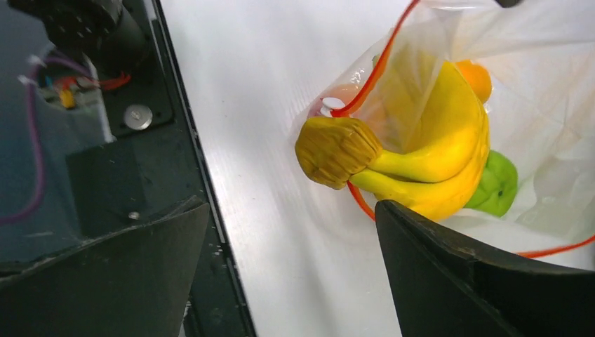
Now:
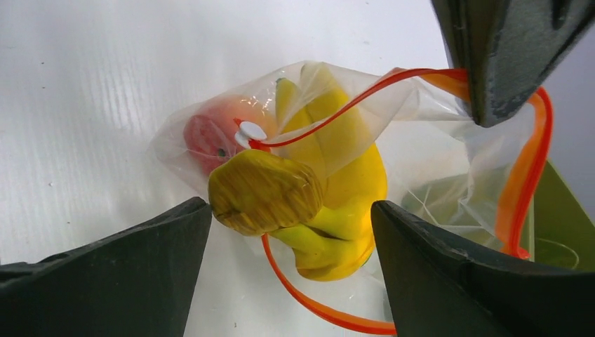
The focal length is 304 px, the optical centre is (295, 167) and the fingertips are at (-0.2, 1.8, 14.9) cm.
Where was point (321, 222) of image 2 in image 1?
[388, 166]
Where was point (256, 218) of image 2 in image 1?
[330, 170]
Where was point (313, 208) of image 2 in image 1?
[368, 152]
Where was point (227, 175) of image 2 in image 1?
[302, 141]
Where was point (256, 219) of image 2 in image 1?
[331, 171]
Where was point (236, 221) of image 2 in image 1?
[319, 176]
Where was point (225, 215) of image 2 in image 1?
[311, 174]
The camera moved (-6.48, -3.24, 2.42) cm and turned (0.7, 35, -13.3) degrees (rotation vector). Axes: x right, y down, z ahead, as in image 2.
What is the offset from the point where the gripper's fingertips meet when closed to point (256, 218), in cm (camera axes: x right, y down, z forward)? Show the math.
Same point in image 1: (330, 170)
Lens distortion: small
With the camera's turn undone = (330, 170) rotated by (-0.7, -35, 13.3) degrees = (130, 159)
Disparity in x = 130 - 256 = -126 px
Pixels from centre = 130 - 295 = -165 px
Depth = (focal length × move right - pixels from centre × move ahead) / disparity = (304 × (-6.48) - (-165) × 2.42) / (-126) = (-1969.92 - (-399.3)) / (-126) = -1570.62 / (-126) = 12.5 cm
Right of the camera = (x - centre x) × depth / focal length = (256 - 295) × 12.5 / 304 = -1.6 cm
Down from the camera = (y - centre y) × depth / focal length = (218 - 167) × 12.5 / 304 = 2.1 cm
From the fingertips = (right, down, depth) - fingertips = (-1.6, 2.1, 12.5) - (-0.2, 1.8, 14.9) = (-1.4, 0.3, -2.4) cm
Between the fingers? maybe
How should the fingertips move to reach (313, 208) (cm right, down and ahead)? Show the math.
Same point in image 1: (368, 152)
Lens distortion: small
With the camera's turn undone = (368, 152) rotated by (-0.7, -35, 13.3) degrees = (178, 150)
Disparity in x = 178 - 313 = -135 px
Pixels from centre = 178 - 295 = -117 px
Depth = (focal length × move right - pixels from centre × move ahead) / disparity = (304 × (-6.48) - (-117) × 2.42) / (-135) = (-1969.92 - (-283.14)) / (-135) = -1686.78 / (-135) = 12.5 cm
Right of the camera = (x - centre x) × depth / focal length = (313 - 295) × 12.5 / 304 = 0.7 cm
Down from the camera = (y - centre y) × depth / focal length = (208 - 167) × 12.5 / 304 = 1.7 cm
From the fingertips = (right, down, depth) - fingertips = (0.7, 1.7, 12.5) - (-0.2, 1.8, 14.9) = (0.9, -0.1, -2.4) cm
Between the fingers? no
